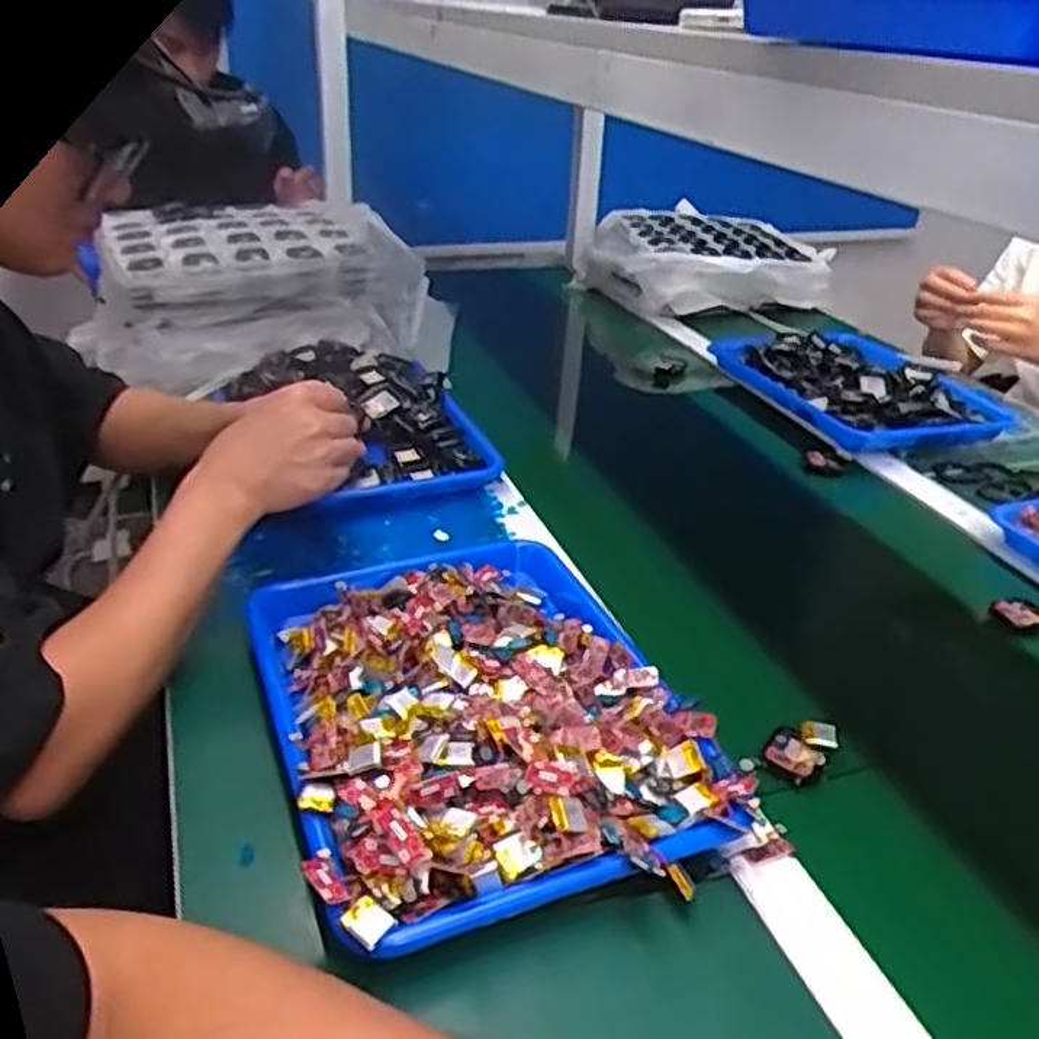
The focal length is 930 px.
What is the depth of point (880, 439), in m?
1.13
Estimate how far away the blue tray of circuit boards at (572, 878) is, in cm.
61.3
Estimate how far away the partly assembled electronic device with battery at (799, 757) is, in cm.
61.5
